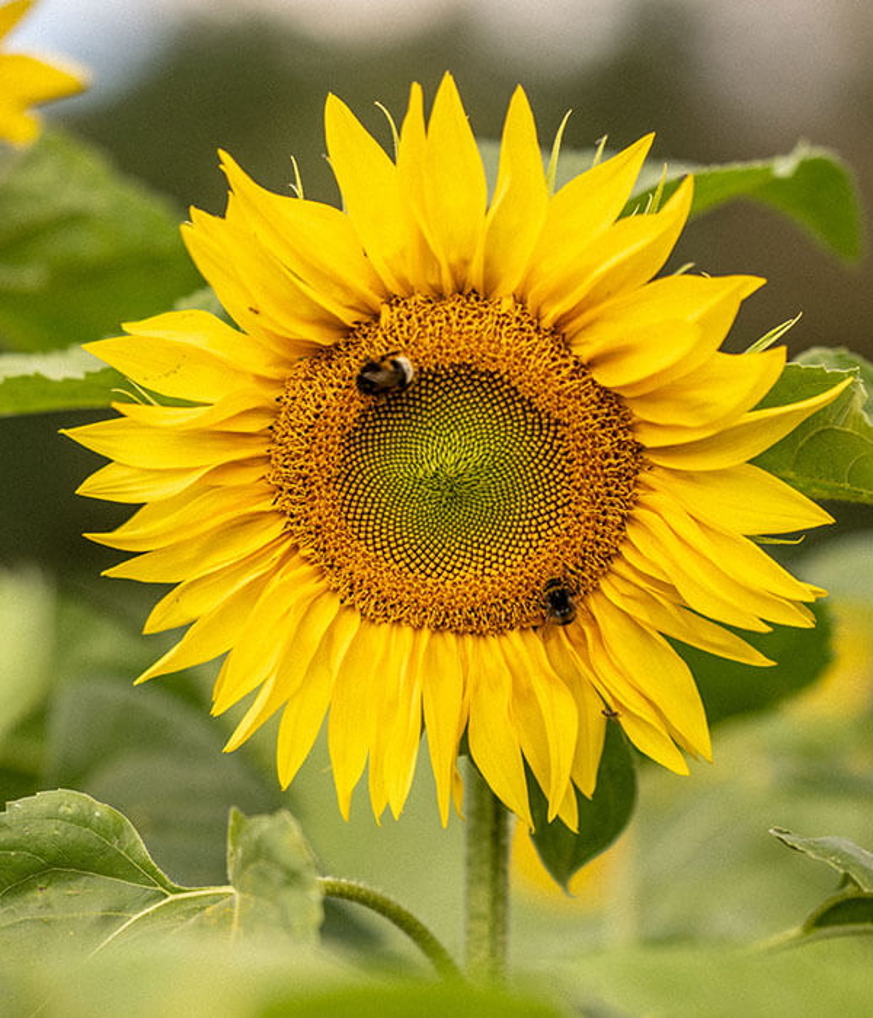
(1) What distance separates the yellow petal near column 453, row 185 from the green leaf near column 755, row 179? Answer in meters. Tell me briefly.
Solution: Straight line: 0.103 m.
(2) depth from camera for the green leaf near column 755, row 179
Answer in meters. Tell me briefly.
Solution: The green leaf near column 755, row 179 sits about 0.511 m away.
(3) Depth of the flower center disc from the viewer? Answer in meters. Tell me briefly.
Solution: 0.502 m.
(4) What depth does the camera see the yellow petal near column 453, row 185 at? Answer in meters. Tell me briefly.
Solution: It's roughly 0.452 m from the lens.
(5) So how far is the sunflower near column 451, row 466 from the flower center disc near column 453, row 469? Answer in meters. Tell me briefly.
Solution: 0.001 m
(6) Give me the depth of the sunflower near column 451, row 466. Answer in meters. Tell me briefly.
Solution: Depth: 0.502 m.
(7) The point at column 304, row 595 or the point at column 18, row 159: which one is farther away from the camera? Tell me briefly.
Solution: The point at column 18, row 159 is the more distant one.
